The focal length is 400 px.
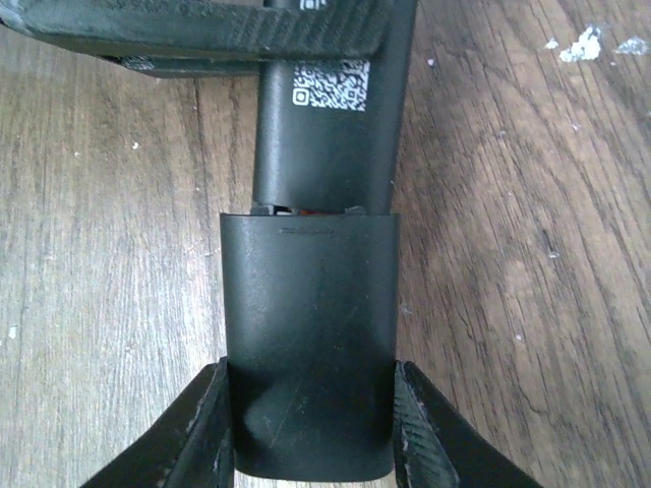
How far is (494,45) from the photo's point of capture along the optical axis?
144 mm

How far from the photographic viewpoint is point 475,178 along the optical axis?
13.6 centimetres

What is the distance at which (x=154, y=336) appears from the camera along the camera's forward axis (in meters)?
0.150

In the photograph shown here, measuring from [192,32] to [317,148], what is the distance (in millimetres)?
39

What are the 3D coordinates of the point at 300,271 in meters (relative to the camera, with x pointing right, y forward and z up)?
(-0.005, 0.082, -0.006)

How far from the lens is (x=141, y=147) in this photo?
0.167 metres

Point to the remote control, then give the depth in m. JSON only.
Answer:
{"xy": [326, 142], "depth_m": 0.101}

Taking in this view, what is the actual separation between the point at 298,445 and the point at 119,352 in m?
0.097

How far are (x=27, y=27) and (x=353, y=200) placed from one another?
8.0 cm

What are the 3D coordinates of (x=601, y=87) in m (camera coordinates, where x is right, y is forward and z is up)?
(0.095, 0.134, 0.053)

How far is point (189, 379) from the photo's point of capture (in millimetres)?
144

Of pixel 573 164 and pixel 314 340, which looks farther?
pixel 573 164

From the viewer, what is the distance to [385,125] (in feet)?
0.332

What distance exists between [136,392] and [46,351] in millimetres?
45

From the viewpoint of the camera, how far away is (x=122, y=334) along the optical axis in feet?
0.501

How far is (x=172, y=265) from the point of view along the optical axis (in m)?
0.154

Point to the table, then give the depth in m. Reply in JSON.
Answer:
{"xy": [510, 254], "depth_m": 0.130}

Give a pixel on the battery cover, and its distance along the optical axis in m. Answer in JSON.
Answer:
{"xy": [310, 306], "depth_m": 0.083}

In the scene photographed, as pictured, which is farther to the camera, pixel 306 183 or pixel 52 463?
pixel 52 463

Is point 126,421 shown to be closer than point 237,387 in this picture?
No
